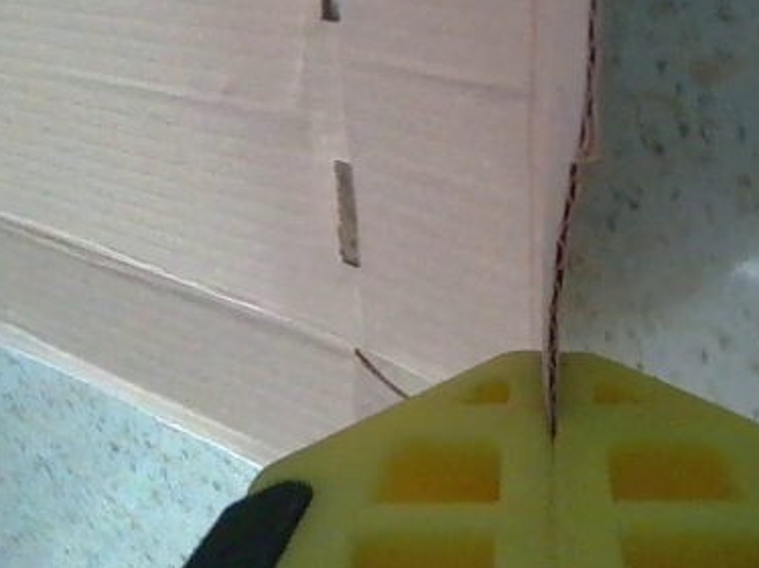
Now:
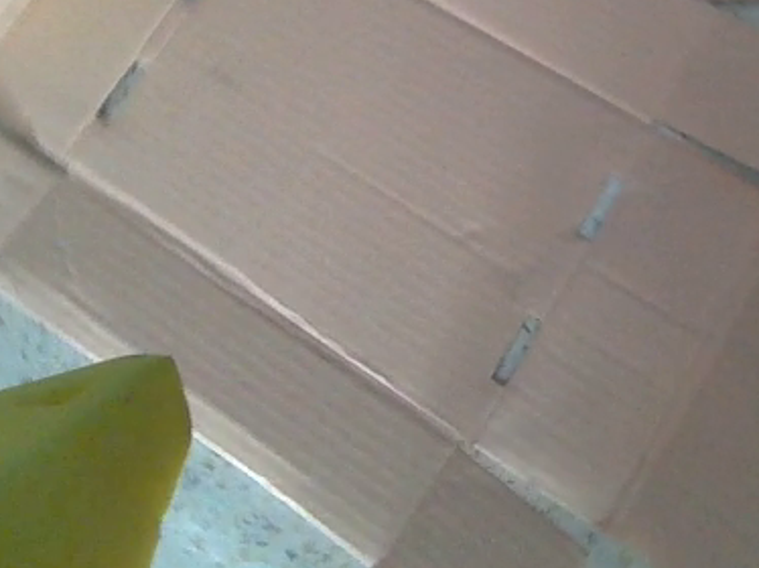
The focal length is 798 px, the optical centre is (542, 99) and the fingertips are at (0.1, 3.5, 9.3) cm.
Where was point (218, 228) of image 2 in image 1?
[55, 206]
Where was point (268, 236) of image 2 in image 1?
[89, 194]
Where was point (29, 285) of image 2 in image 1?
out of view
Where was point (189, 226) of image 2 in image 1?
[38, 214]
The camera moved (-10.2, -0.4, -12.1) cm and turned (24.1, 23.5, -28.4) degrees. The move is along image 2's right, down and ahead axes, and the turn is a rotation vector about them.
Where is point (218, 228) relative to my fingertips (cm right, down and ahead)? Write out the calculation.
Same point in image 1: (55, 206)
Lens distortion: small
With the camera's turn undone = (55, 206) rotated by (-24.1, -23.5, 28.4) degrees = (-787, 187)
Disparity in x = -787 - 218 = -1005 px
Pixels from centre = -787 - 542 = -1329 px
Depth = (focal length × move right - pixels from centre × move ahead) / disparity = (798 × (-10.2) - (-1329) × (-12.1)) / (-1005) = (-8139.6 - 16080.9) / (-1005) = -24220.5 / (-1005) = 24.1 cm
Right of the camera = (x - centre x) × depth / focal length = (218 - 542) × 24.1 / 798 = -9.8 cm
Down from the camera = (y - centre y) × depth / focal length = (228 - 99) × 24.1 / 798 = 3.9 cm
Offset = (right, down, depth) - fingertips = (-9.8, 3.9, 24.1) - (0.1, 3.5, 9.3) = (-9.9, 0.4, 14.8) cm
Between the fingers? no
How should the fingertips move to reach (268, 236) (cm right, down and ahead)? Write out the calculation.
Same point in image 1: (89, 194)
Lens distortion: small
With the camera's turn undone = (89, 194) rotated by (-24.1, -23.5, 28.4) degrees = (-697, 198)
Disparity in x = -697 - 268 = -965 px
Pixels from centre = -697 - 542 = -1239 px
Depth = (focal length × move right - pixels from centre × move ahead) / disparity = (798 × (-10.2) - (-1239) × (-12.1)) / (-965) = (-8139.6 - 14991.9) / (-965) = -23131.5 / (-965) = 24.0 cm
Right of the camera = (x - centre x) × depth / focal length = (268 - 542) × 24.0 / 798 = -8.2 cm
Down from the camera = (y - centre y) × depth / focal length = (236 - 99) × 24.0 / 798 = 4.1 cm
Offset = (right, down, depth) - fingertips = (-8.2, 4.1, 24.0) - (0.1, 3.5, 9.3) = (-8.3, 0.6, 14.7) cm
Between the fingers? no
